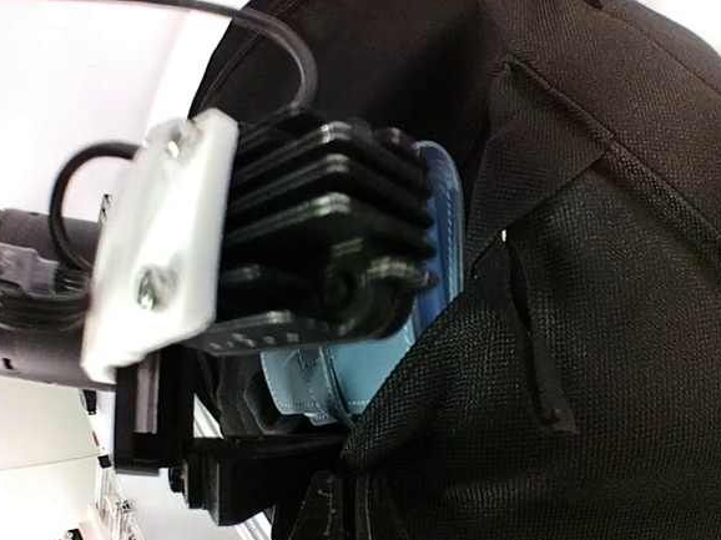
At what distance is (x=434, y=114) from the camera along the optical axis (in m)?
0.178

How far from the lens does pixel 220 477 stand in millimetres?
106

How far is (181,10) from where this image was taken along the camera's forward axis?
53.6 centimetres

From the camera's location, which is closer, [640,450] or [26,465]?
[640,450]

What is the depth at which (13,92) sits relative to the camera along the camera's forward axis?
0.444 meters

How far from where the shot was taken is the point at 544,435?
11.6 cm

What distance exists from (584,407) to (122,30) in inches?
27.31

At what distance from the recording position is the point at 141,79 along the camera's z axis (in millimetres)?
570

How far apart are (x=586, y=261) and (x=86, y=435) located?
194.9cm

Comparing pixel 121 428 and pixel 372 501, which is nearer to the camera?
pixel 372 501

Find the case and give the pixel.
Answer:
(303, 376)

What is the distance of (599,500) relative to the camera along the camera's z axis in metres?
0.108

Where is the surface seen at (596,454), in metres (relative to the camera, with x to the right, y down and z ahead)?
(0.074, 0.058, 0.113)

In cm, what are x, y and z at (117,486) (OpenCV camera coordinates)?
(-50.5, 45.3, 72.0)

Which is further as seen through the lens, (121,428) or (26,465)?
(26,465)

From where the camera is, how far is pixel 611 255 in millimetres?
126

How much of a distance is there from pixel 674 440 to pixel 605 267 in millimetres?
62

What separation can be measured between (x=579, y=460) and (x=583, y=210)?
0.272ft
